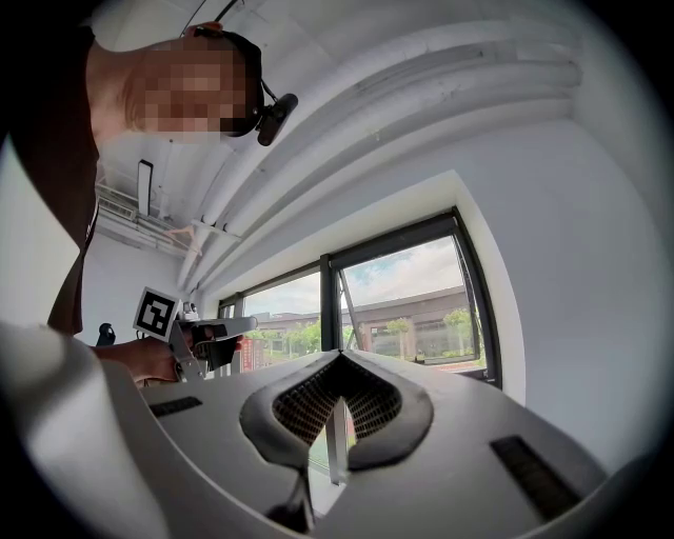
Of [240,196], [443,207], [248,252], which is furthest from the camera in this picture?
[248,252]

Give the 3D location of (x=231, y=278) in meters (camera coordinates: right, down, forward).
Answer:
(-1.172, 0.064, 1.516)

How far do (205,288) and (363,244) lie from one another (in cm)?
281.8

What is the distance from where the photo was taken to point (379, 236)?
0.921m

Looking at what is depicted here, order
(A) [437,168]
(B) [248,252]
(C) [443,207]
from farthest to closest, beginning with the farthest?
(B) [248,252] → (C) [443,207] → (A) [437,168]

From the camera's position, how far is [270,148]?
58.4 cm

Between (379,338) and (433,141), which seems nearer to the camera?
(433,141)

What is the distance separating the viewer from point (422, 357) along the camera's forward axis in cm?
86.0

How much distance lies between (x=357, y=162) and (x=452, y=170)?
0.430 metres

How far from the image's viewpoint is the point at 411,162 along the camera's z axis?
1.995 feet

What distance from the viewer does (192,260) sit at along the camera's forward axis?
143.9 cm

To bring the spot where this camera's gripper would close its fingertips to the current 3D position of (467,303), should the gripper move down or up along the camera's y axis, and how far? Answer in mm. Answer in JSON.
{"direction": "down", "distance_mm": 126}

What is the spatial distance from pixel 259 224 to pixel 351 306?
0.925 metres

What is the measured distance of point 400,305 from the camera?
978mm

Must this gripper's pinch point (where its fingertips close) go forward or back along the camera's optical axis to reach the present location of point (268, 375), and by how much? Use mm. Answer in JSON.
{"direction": "back", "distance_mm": 41}

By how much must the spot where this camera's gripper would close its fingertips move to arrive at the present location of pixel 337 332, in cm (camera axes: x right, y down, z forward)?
(-0.7, 31.7, 84.0)

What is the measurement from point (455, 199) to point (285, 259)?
43.87 inches

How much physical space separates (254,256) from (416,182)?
127.9 centimetres

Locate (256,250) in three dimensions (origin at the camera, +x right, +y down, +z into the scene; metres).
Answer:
(-0.720, -0.194, 1.270)

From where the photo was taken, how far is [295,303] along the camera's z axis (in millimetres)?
1321

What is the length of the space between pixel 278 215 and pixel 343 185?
0.487 metres

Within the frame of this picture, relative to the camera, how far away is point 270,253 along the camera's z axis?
109.8 cm

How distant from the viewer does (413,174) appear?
1.921 feet

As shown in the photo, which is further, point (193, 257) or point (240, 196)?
point (193, 257)

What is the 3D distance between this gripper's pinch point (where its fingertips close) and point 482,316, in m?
0.754

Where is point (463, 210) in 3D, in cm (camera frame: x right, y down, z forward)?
(55.5, -28.0, 57.7)

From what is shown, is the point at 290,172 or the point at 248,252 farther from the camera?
the point at 248,252
